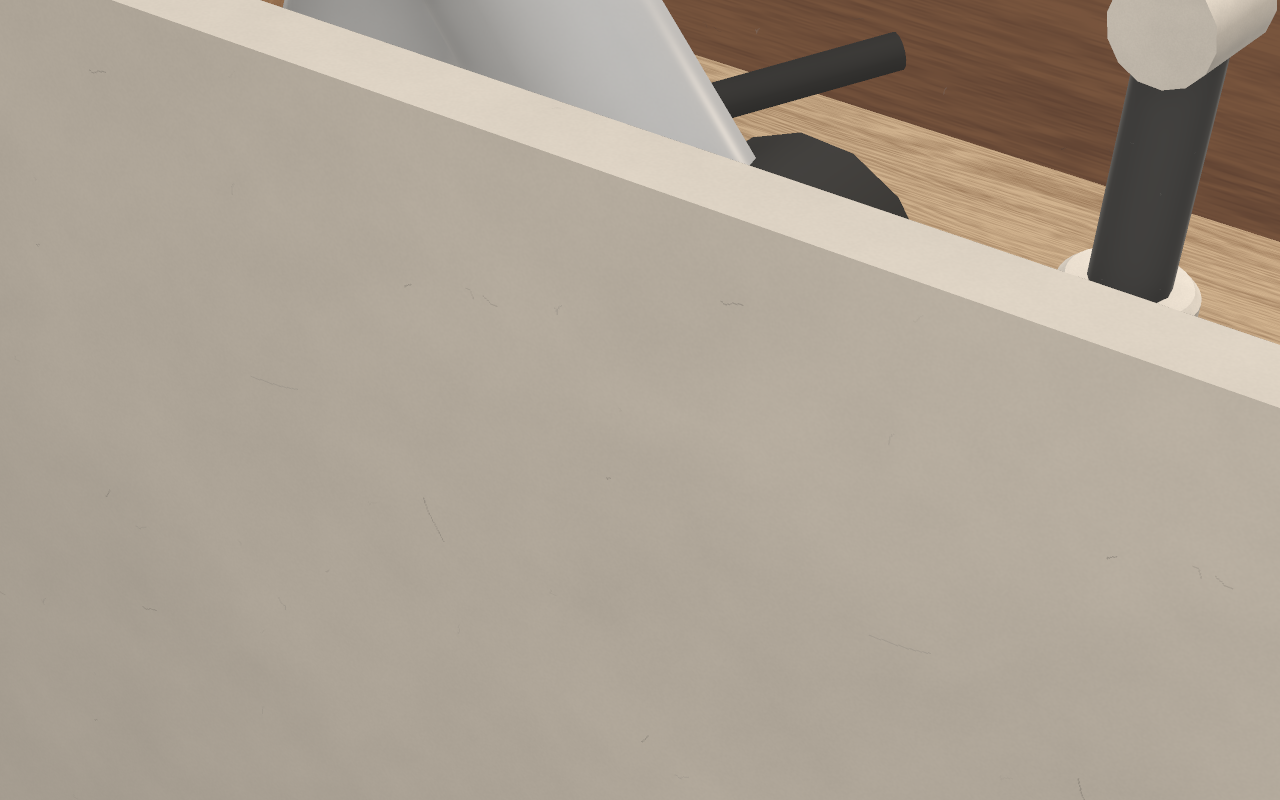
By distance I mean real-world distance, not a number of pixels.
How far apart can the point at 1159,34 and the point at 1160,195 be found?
0.087m

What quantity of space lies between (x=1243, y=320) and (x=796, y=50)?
60.0 cm

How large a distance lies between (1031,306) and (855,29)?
1.240 m

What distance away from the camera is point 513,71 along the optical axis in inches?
22.80

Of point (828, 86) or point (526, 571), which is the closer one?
point (526, 571)

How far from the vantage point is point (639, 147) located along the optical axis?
1.492 feet

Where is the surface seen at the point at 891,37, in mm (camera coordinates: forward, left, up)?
(1213, -140, 202)

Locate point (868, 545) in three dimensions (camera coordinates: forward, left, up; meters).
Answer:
(0.460, -0.048, -0.031)

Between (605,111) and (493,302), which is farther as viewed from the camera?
(605,111)

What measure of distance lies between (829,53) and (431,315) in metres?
0.751

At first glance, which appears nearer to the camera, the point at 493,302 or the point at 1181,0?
the point at 493,302

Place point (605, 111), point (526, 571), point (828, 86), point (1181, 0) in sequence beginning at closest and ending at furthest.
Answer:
point (526, 571) → point (605, 111) → point (1181, 0) → point (828, 86)

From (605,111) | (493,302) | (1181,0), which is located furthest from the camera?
(1181,0)

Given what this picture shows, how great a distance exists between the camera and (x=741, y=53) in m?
1.688

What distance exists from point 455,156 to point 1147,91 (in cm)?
62.7

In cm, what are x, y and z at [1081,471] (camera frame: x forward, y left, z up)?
(42.3, -8.6, -1.4)

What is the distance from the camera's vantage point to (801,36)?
1.653 metres

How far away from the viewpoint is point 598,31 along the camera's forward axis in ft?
1.882

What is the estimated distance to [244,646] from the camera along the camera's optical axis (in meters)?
0.594

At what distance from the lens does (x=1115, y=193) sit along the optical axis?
1059 millimetres

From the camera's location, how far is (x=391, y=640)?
22.02 inches

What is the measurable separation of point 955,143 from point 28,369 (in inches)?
31.01

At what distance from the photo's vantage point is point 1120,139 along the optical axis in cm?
104.7
